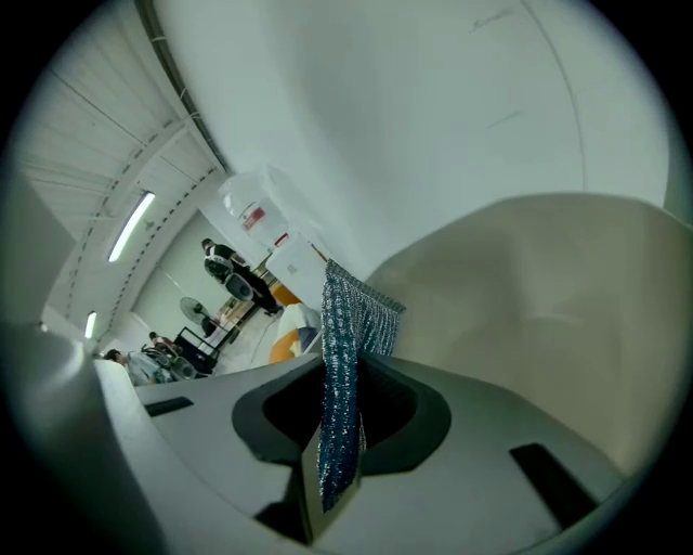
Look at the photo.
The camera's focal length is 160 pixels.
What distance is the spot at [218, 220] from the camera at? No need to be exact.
2.82m
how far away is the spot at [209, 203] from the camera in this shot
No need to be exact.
2.64m
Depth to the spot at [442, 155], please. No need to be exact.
0.17m
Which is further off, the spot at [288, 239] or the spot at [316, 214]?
the spot at [288, 239]
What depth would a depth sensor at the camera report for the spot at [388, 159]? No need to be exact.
0.25m
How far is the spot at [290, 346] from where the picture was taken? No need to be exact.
1.08m
